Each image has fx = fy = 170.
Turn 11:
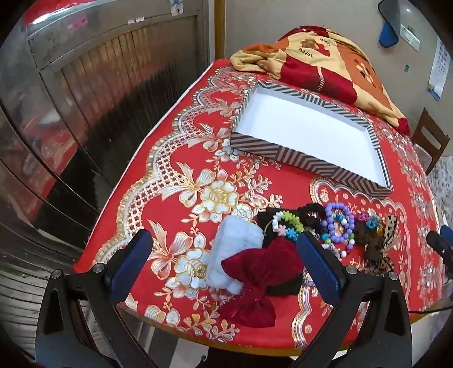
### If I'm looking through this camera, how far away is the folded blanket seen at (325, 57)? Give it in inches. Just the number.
17.0

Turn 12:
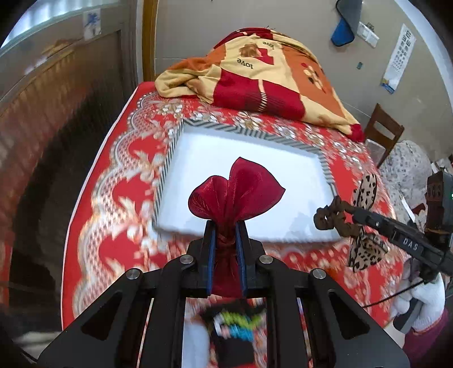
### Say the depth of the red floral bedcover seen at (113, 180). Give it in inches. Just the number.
10.4

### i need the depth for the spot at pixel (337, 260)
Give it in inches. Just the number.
10.3

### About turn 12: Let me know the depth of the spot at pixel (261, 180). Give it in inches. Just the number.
5.3

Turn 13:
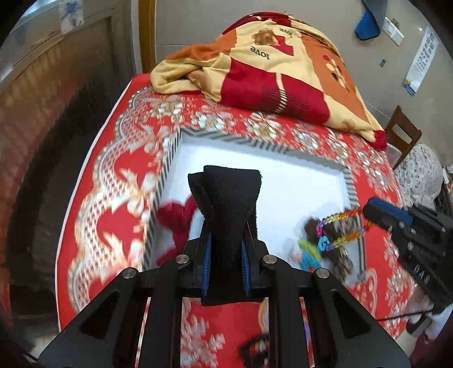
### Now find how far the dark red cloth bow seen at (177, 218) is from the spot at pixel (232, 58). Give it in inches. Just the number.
14.3

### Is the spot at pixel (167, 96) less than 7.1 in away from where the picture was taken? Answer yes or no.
No

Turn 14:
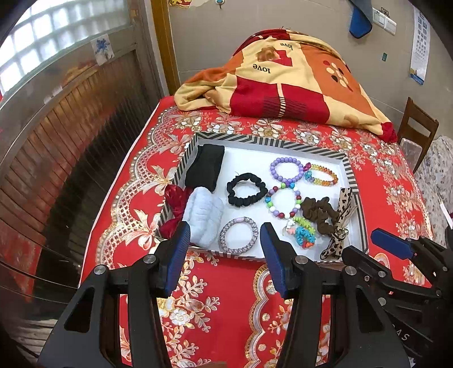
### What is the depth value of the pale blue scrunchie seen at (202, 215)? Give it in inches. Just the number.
9.0

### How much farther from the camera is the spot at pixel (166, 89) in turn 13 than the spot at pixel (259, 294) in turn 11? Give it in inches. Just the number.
7.2

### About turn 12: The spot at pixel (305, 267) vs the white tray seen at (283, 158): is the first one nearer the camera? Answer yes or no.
Yes

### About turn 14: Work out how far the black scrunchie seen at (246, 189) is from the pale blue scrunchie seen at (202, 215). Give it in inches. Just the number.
4.1

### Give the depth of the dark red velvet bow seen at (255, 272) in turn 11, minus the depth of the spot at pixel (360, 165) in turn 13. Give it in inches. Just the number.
-8.1

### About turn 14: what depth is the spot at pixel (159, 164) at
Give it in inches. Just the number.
13.7

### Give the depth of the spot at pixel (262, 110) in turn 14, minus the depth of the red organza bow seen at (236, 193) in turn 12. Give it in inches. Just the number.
10.9

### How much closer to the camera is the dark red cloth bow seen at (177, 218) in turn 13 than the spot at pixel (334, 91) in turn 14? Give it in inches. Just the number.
8.5

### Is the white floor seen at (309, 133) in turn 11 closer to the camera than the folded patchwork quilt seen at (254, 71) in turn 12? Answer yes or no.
Yes

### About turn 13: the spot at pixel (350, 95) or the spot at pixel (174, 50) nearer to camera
spot at pixel (350, 95)

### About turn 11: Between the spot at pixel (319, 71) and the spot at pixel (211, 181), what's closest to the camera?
spot at pixel (211, 181)

